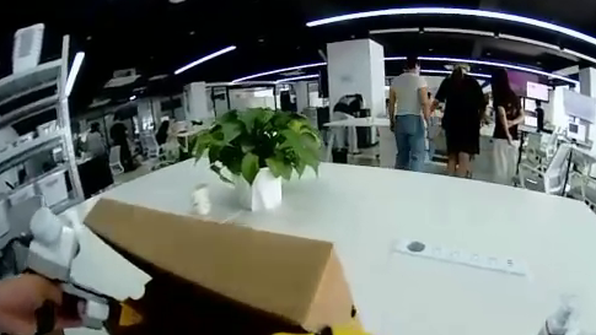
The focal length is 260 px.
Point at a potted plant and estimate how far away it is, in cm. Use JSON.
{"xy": [259, 145], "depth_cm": 63.7}
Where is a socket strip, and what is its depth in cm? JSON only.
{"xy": [411, 247], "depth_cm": 51.9}
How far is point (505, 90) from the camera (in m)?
2.02
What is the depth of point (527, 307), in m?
0.30
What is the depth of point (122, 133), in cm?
404.5
